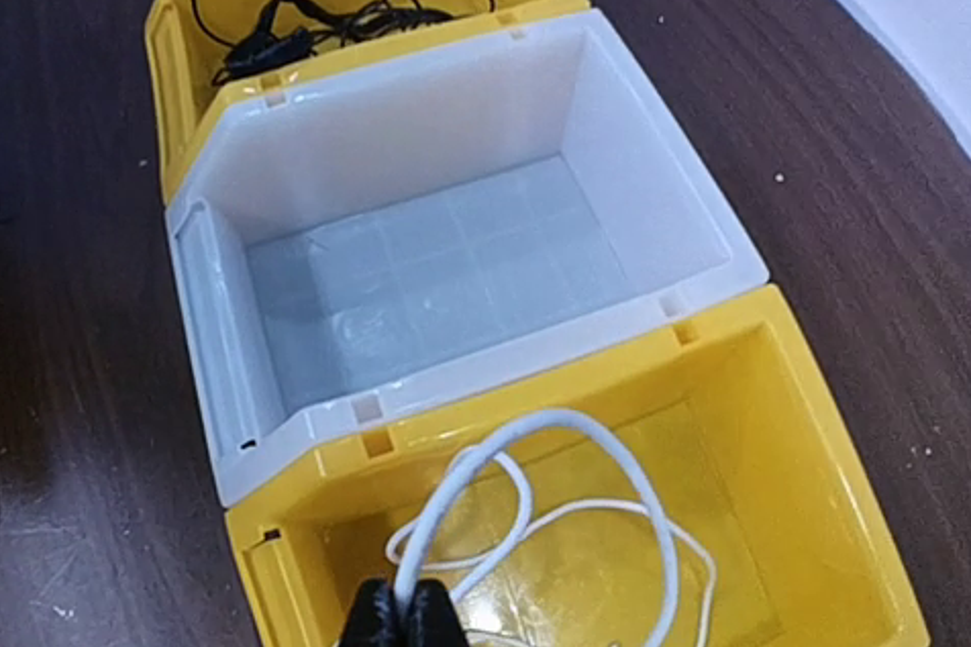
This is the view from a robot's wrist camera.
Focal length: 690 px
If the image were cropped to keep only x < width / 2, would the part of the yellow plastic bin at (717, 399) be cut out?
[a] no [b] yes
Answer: [b]
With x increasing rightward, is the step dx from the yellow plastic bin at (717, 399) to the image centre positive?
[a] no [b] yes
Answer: [a]
